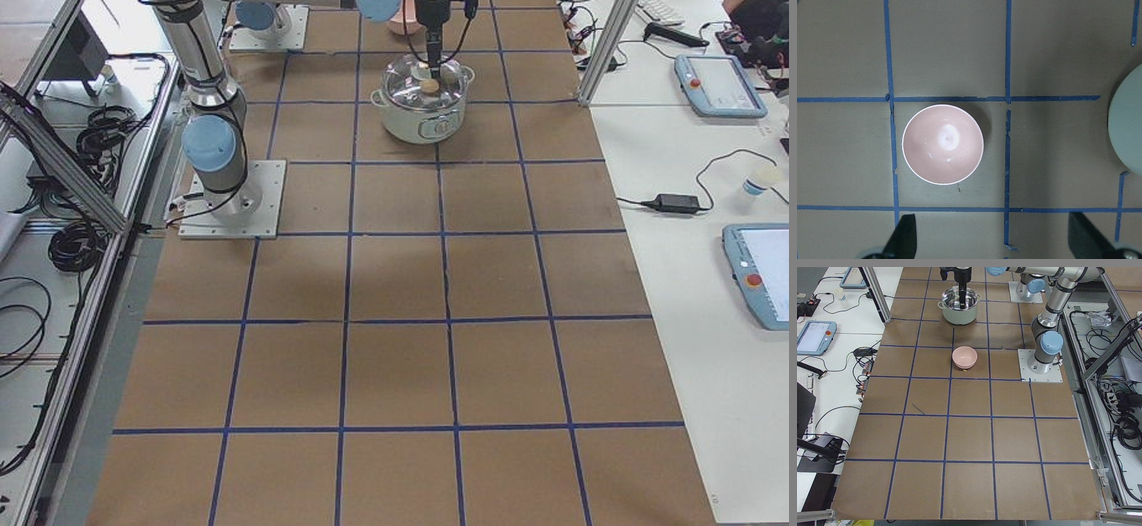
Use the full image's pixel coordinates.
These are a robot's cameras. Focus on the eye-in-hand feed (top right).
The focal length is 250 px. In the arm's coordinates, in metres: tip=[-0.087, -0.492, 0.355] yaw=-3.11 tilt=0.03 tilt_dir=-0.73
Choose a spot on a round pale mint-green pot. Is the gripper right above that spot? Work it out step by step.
Round pale mint-green pot: pixel (1130, 126)
Where the gripper would land: (983, 147)
Gap right in the picture ≈ 0.259 m
Gap up in the picture ≈ 0.032 m
Picture right, in the arm's axes = (cos(yaw), sin(yaw)) = (cos(-3.11), sin(-3.11)) = (-1.000, -0.032)
Picture up, in the arm's axes = (-sin(yaw), cos(yaw)) = (0.032, -1.000)
Move = gap right × picture right + gap up × picture up = 0.259 × (-1.000, -0.032) + 0.032 × (0.032, -1.000) = (-0.258, -0.040) m
New position = tip + move = (-0.087, -0.492) + (-0.258, -0.040) = (-0.345, -0.532) m
Length of the move = √((-0.258)² + (-0.040)²) = 0.261 m
Lined up (within 0.02 m)? 0.261 ≥ 0.02, so no
